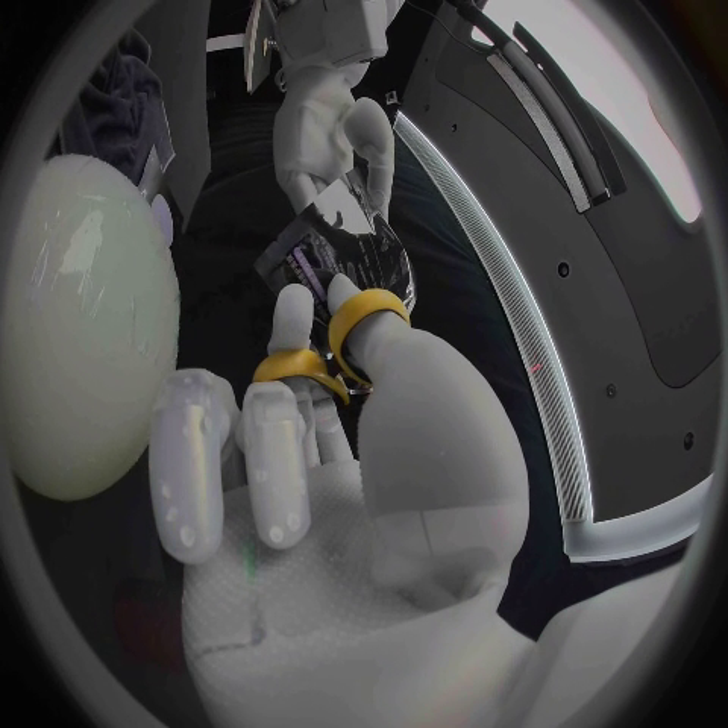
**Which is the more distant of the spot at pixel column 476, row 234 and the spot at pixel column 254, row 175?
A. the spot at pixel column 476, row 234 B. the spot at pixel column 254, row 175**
A

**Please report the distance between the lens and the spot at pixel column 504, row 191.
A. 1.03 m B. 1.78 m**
A

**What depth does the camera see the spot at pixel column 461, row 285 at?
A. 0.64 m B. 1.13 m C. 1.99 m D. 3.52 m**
B

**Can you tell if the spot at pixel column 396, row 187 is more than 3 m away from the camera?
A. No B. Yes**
A

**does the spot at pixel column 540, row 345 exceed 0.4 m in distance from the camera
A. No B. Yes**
B

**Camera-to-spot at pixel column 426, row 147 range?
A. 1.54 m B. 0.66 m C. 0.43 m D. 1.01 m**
A

